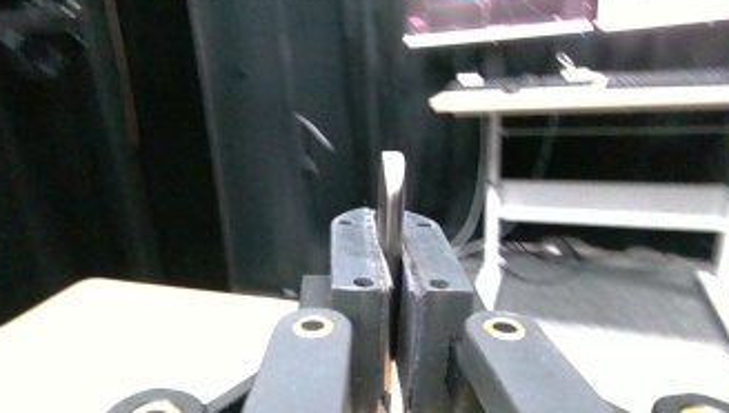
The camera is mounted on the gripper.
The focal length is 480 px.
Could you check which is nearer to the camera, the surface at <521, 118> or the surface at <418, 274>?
The surface at <418, 274>
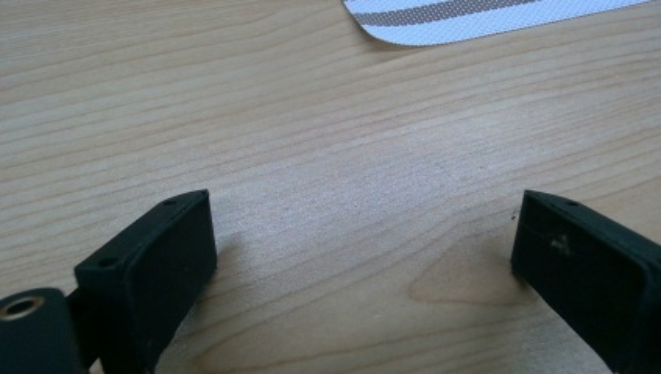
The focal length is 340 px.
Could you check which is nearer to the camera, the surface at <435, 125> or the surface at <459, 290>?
The surface at <459, 290>
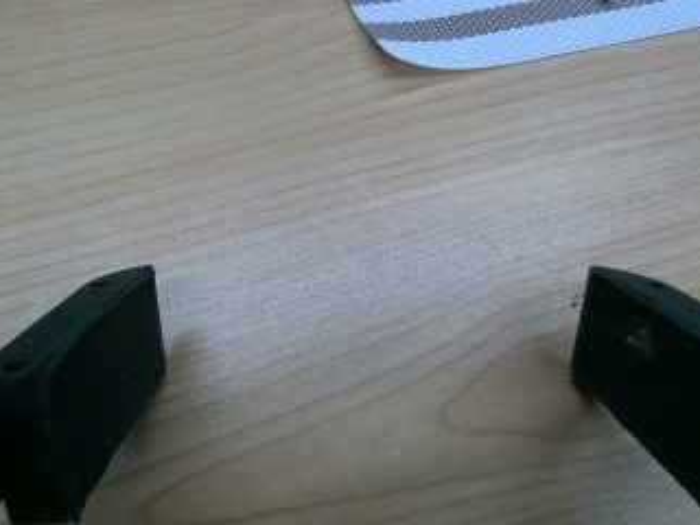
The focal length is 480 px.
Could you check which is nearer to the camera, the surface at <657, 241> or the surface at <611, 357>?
The surface at <611, 357>
